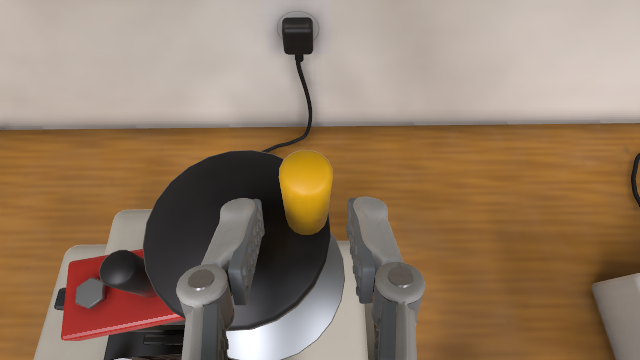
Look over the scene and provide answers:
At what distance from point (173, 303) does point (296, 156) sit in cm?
7.0

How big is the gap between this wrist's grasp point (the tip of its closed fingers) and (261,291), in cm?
2.7

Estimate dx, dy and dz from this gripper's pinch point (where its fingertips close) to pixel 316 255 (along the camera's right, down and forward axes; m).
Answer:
(0.004, 0.010, 0.013)

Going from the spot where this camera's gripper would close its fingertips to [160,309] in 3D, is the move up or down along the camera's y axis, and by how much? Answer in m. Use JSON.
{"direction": "down", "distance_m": 0.048}

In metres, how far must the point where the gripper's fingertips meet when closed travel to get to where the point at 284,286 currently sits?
0.02

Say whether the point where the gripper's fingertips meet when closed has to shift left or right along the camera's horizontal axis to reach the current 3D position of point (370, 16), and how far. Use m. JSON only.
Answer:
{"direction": "right", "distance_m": 0.063}

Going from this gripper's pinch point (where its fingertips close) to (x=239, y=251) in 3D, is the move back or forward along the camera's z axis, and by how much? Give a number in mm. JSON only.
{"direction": "back", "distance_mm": 17}

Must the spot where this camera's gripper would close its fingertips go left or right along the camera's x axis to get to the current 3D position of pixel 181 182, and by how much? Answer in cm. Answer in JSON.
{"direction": "left", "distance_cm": 5.1}

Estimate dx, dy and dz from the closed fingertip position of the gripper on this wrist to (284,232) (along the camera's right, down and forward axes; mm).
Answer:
(-8, 2, 16)

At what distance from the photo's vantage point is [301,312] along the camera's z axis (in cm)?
20.8

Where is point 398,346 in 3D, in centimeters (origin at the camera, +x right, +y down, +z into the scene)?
(1.7, 3.6, 7.6)

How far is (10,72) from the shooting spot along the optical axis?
474 millimetres

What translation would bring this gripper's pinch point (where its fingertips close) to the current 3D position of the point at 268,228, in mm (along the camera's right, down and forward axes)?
(-15, 0, 17)

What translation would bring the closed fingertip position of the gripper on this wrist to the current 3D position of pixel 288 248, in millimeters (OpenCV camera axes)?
(-7, 8, 14)

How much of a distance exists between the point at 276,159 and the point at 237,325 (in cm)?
6.6

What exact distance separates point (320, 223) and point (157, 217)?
0.210 ft

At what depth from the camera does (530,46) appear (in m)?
0.45

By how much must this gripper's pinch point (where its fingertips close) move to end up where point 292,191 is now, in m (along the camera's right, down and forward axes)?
(-0.003, -0.015, -0.019)

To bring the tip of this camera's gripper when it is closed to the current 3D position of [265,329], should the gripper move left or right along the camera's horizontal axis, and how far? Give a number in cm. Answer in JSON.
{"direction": "left", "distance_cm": 2.6}

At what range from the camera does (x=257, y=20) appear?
1.330 feet
